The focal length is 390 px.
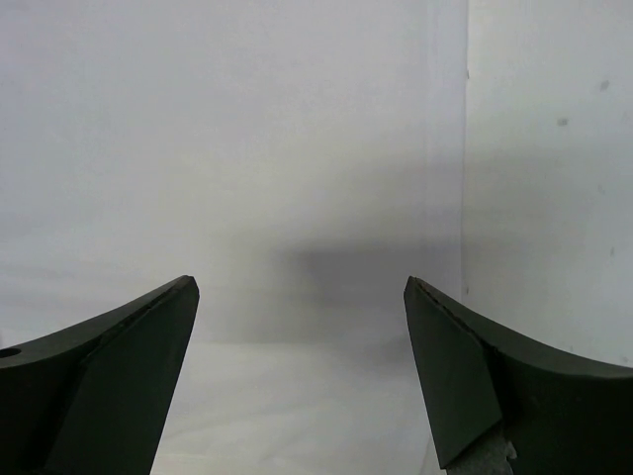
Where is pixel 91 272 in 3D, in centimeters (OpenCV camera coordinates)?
(-15.1, 2.0, 25.8)

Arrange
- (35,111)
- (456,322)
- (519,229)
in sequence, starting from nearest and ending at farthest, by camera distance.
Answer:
(456,322)
(519,229)
(35,111)

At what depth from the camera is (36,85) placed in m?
0.224

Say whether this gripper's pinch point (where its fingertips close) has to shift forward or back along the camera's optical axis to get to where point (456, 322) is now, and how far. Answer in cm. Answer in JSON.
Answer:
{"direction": "back", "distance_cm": 5.1}

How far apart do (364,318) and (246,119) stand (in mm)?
134

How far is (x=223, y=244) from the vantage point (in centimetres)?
23.6

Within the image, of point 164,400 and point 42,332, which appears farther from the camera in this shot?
point 42,332

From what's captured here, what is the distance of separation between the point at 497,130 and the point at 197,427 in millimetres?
280

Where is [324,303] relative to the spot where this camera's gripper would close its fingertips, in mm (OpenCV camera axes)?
(11, 20, 88)

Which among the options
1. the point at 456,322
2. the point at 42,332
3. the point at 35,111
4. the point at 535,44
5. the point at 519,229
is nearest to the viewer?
the point at 456,322

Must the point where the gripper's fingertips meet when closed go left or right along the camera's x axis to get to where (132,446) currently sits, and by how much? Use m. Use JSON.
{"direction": "left", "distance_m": 0.041}

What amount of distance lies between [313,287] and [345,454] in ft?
0.421

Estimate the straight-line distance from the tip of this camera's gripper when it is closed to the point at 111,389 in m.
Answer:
0.076

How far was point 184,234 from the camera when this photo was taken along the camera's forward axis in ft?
0.782

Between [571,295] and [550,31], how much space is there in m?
0.135

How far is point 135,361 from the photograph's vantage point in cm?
9.8

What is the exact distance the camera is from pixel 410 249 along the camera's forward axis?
21.9 centimetres

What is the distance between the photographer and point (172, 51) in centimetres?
20.7

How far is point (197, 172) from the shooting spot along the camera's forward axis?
0.738ft

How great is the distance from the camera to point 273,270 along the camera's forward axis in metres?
0.236

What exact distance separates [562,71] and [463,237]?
9.1 centimetres

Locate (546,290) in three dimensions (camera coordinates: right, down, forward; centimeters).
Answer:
(12.7, 2.6, 21.3)

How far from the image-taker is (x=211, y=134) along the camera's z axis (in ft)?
0.712

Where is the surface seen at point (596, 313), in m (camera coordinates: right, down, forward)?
(0.155, 0.039, 0.212)

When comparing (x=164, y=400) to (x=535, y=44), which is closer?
(x=164, y=400)

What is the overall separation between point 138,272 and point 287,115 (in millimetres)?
141

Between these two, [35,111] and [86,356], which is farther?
[35,111]
